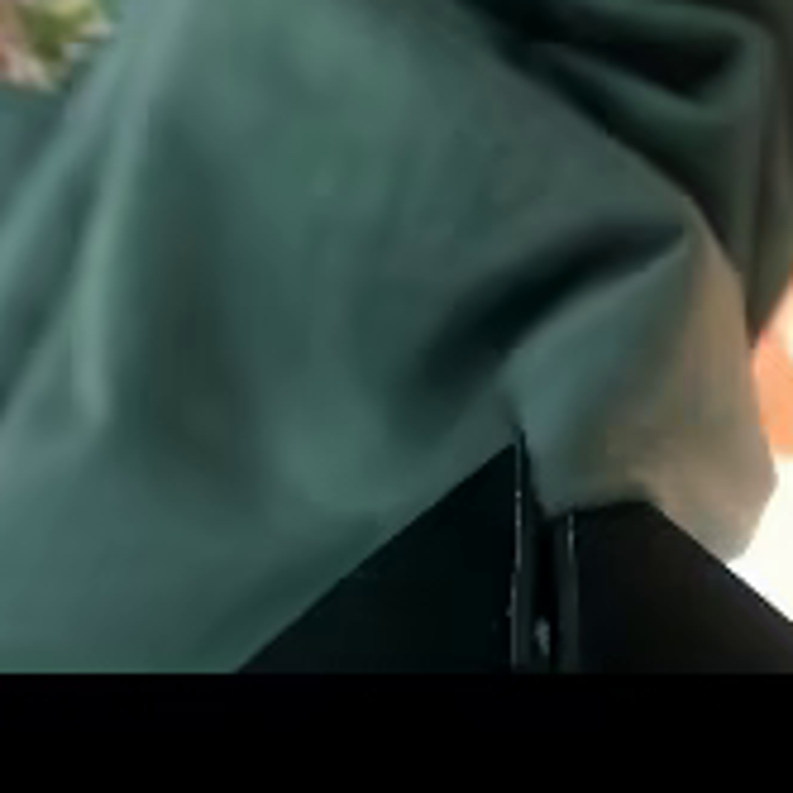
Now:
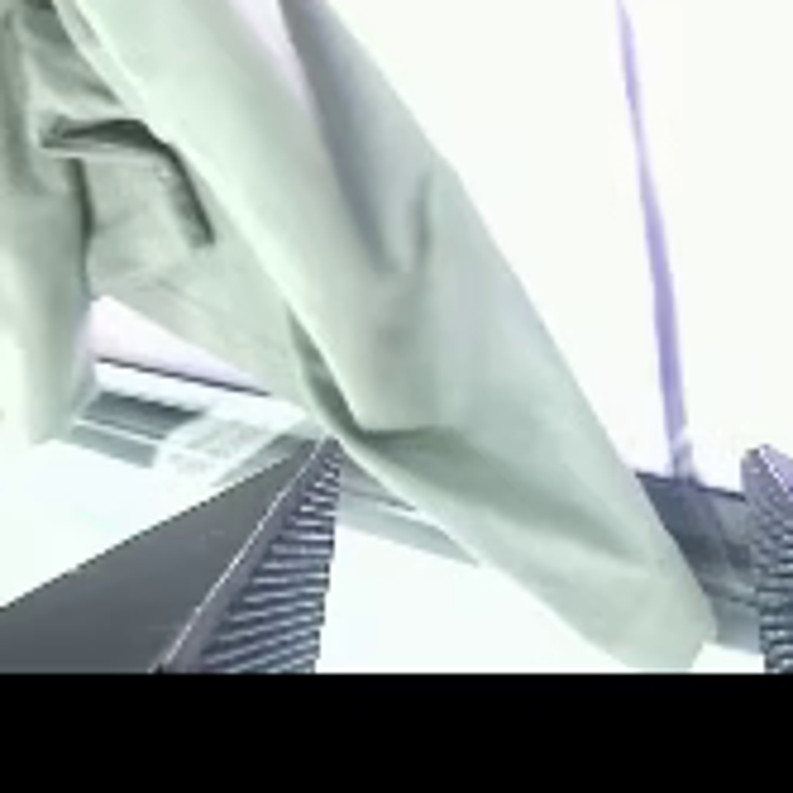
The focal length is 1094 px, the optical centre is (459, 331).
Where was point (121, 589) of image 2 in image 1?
on the gripper
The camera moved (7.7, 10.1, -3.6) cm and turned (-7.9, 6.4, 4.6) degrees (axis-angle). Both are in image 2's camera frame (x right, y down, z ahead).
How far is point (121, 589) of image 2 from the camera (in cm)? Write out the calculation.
Match in image 1: it moves with the camera, so can't triangulate
Estimated depth ~ 11.9 cm
